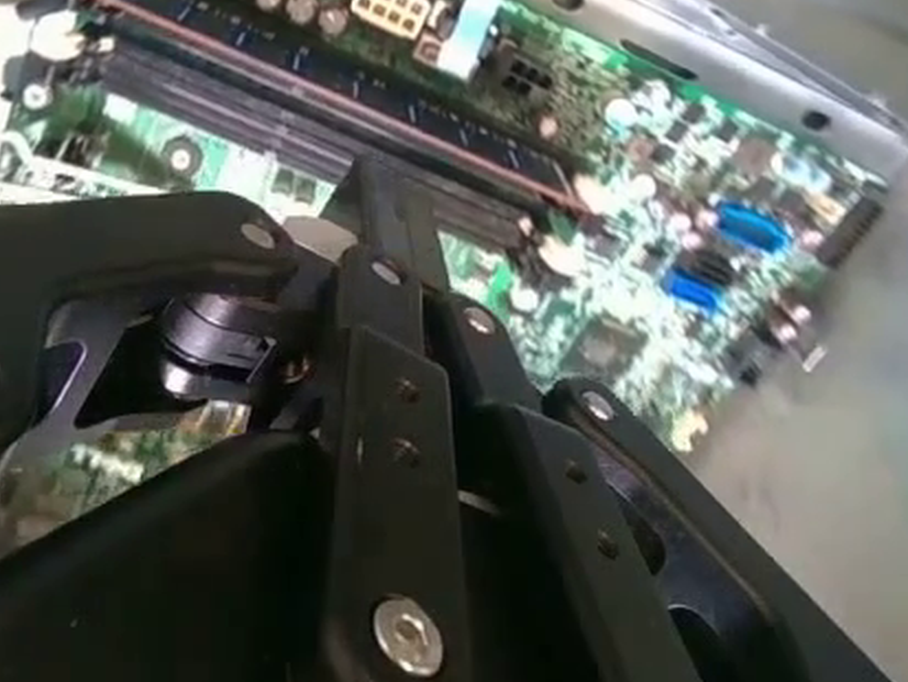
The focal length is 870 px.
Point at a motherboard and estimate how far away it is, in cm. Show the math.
Position in the image: (682, 229)
Opposite edges: (71, 13), (824, 277)
Apparent size = sqrt((824 - 71)**2 + (277 - 13)**2) = 798 px
True size ~ 23.3 cm
Depth = focal length * true size / apparent size = 870 * 23.3 / 798 = 25.4 cm
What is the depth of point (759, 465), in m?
0.268
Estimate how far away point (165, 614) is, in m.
0.064
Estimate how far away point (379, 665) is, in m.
0.059
